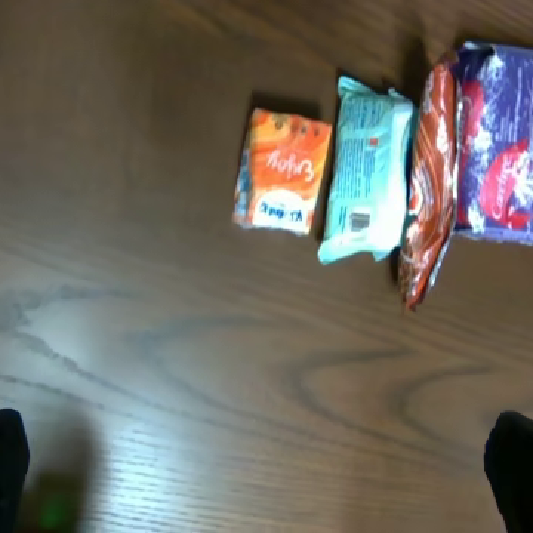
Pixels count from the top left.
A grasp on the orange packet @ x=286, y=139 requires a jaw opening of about five centimetres.
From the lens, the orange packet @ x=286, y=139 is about thirty-one centimetres away.
